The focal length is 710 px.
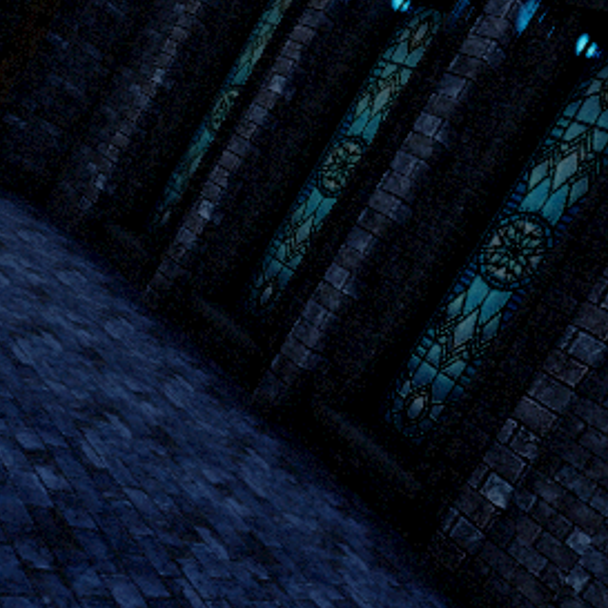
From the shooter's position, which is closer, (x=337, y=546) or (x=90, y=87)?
(x=337, y=546)

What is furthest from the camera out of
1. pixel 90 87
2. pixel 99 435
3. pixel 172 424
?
pixel 90 87

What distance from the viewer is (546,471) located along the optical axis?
5.77 meters

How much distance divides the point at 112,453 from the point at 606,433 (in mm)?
3848

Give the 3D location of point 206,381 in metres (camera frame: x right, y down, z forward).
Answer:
(-1.07, 0.94, 8.32)

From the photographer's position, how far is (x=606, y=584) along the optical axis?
5110mm

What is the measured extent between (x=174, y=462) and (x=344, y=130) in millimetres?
5632

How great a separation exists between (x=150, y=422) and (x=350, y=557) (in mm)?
2027

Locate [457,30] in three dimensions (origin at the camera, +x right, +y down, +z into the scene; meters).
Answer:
(1.86, -3.15, 8.60)

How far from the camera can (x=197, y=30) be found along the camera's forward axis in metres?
12.4

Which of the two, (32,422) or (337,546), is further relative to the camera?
(337,546)

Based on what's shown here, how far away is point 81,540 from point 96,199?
9.37 meters

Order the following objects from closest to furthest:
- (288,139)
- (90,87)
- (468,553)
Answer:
1. (468,553)
2. (288,139)
3. (90,87)

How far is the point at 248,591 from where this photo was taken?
4.22m

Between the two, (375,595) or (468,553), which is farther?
(468,553)

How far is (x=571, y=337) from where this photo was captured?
5.98 meters

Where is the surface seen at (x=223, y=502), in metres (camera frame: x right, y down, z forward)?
(-0.58, 1.51, 5.32)

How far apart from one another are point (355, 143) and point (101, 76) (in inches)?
240

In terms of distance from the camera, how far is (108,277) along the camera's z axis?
10.9 m

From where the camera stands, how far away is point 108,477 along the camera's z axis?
4740mm

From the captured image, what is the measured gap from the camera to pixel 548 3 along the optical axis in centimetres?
781

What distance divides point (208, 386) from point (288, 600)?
4.04 metres

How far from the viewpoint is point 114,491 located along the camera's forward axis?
4608mm
